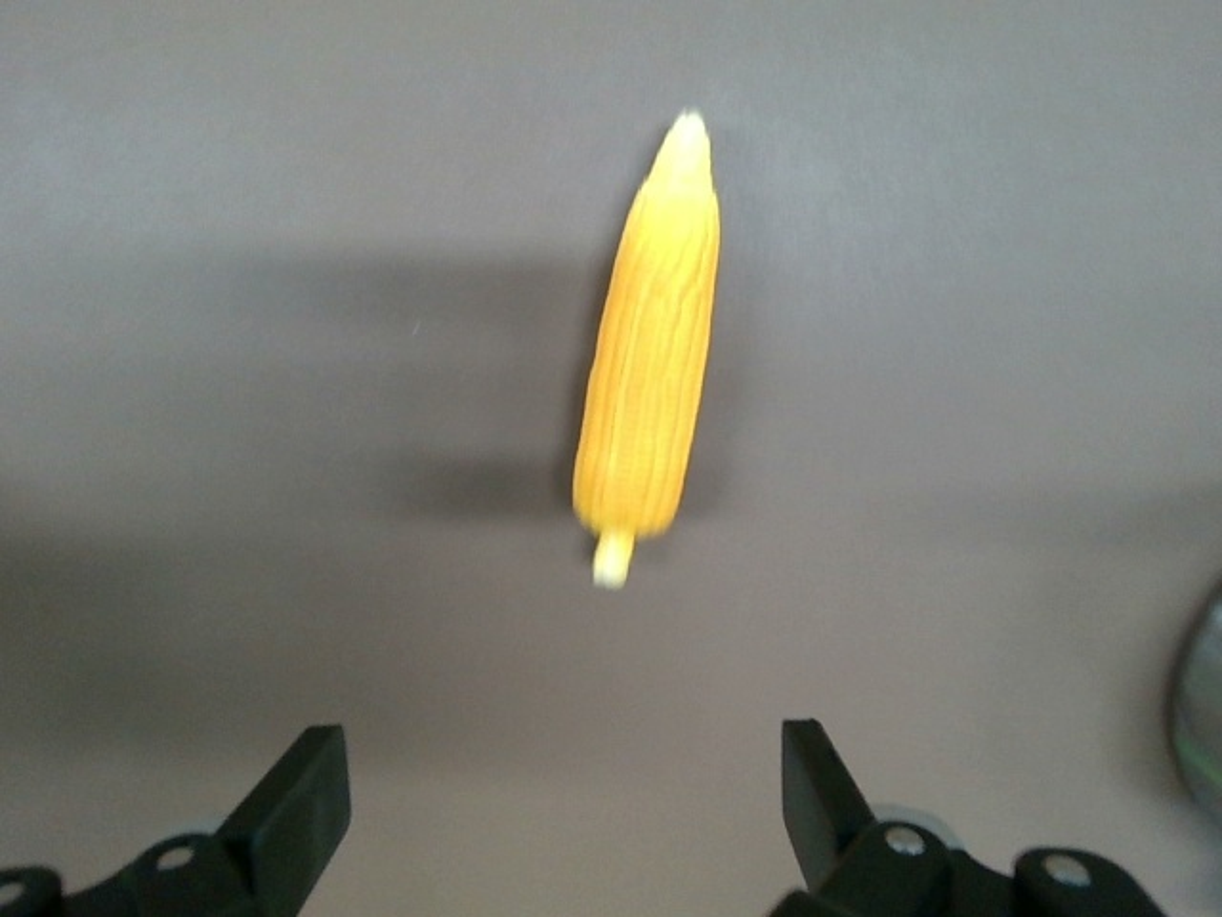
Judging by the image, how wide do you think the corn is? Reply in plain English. To grasp the corn, the gripper must open about 1.9 in.
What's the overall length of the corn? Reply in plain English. The longest measurement of the corn is around 8.5 in.
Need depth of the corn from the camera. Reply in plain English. The distance from the camera to the corn is 12.4 in.
